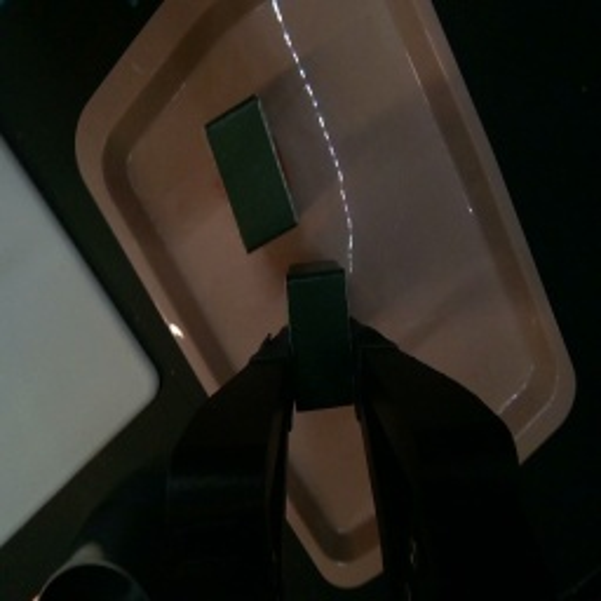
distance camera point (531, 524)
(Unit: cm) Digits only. 20.1
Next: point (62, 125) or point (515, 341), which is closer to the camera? point (62, 125)
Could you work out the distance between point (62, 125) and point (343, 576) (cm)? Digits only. 20.9
